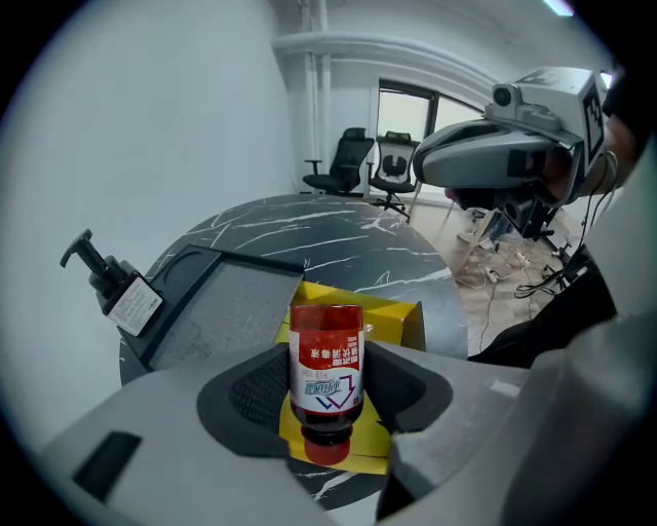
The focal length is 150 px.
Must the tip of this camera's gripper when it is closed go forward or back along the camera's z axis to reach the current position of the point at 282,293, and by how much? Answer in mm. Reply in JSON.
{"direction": "forward", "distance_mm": 75}

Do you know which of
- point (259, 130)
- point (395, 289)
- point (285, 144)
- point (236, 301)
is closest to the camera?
point (236, 301)

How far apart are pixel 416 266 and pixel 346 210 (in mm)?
284

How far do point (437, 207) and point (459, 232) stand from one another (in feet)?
2.514

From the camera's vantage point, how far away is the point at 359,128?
156.6 centimetres

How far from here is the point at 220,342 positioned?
0.138 meters

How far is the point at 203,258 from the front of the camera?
21.7 centimetres

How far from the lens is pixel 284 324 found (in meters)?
0.210

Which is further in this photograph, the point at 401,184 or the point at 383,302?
the point at 401,184

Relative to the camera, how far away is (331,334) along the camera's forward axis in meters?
0.088

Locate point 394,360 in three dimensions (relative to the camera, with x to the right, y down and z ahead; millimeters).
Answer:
(37, 53, 74)

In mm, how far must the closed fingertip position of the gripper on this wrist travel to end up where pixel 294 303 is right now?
135

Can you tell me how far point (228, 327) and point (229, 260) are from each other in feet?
0.390

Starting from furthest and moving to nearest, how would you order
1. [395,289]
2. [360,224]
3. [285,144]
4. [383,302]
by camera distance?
[285,144] → [360,224] → [395,289] → [383,302]

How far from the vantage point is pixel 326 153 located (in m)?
1.749

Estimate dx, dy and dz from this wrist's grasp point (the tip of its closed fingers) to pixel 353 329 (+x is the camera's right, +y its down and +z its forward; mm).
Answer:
(8, -12, -17)

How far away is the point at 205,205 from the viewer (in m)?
0.613

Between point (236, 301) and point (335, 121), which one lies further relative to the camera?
point (335, 121)

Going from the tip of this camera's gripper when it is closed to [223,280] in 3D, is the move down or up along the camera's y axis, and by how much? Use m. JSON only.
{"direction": "up", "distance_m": 0.029}

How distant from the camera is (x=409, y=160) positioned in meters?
1.673

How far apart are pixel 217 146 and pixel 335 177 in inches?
54.30

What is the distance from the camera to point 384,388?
0.249 feet

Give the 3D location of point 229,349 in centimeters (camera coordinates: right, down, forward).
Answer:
(-10.3, 9.0, 13.4)

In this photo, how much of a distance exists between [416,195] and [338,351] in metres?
2.676

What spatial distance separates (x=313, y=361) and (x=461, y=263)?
1.639m

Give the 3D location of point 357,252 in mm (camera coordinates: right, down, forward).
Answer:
(64, -26, 331)

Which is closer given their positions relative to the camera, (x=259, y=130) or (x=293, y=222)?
(x=293, y=222)
